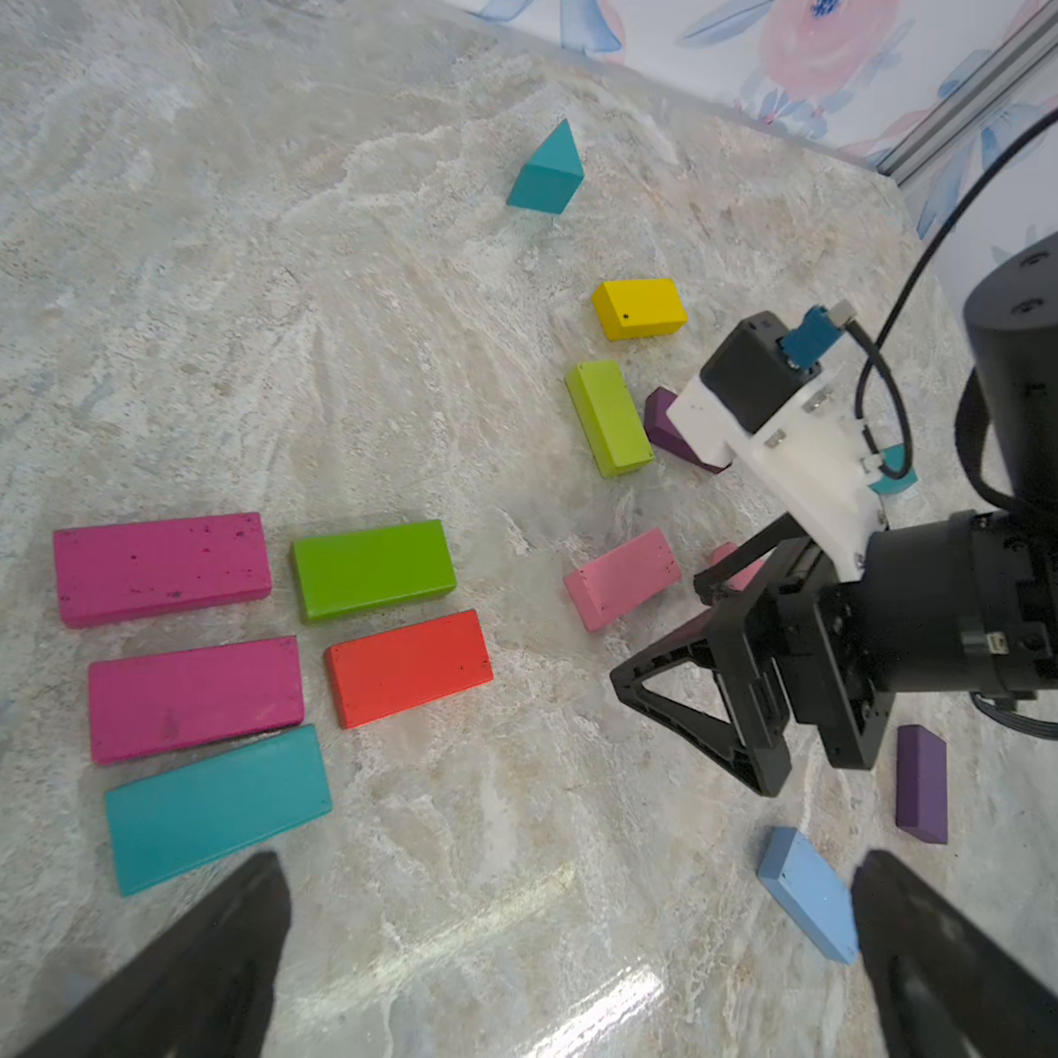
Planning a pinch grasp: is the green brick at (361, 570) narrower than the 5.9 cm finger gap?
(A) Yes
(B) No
(A) Yes

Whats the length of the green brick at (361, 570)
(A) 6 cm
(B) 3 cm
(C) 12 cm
(A) 6 cm

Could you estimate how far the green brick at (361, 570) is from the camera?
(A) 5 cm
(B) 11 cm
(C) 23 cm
(C) 23 cm

